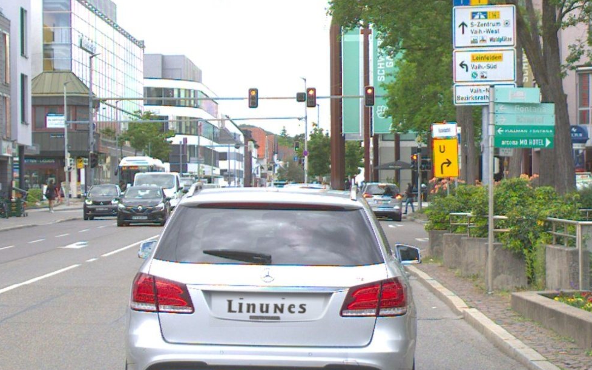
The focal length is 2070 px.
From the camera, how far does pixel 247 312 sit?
39.5 ft

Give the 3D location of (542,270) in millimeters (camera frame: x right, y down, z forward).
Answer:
(3377, 1167, 28358)

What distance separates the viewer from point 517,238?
107ft

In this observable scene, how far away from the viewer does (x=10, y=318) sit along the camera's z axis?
22542 millimetres

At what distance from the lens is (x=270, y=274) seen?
11981mm

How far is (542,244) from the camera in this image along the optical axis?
92.5 feet

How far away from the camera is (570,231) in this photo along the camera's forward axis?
2759cm

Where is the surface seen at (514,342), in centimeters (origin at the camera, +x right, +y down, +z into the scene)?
(210, 149, 1982)

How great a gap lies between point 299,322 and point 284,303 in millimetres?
191

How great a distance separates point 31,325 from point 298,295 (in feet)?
34.1

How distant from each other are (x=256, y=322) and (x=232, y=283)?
0.85ft

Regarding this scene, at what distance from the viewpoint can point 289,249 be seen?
39.7ft

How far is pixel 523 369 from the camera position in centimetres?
1753

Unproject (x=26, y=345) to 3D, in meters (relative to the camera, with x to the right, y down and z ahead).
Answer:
(-2.48, 1.47, 19.09)

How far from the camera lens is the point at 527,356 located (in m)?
18.6
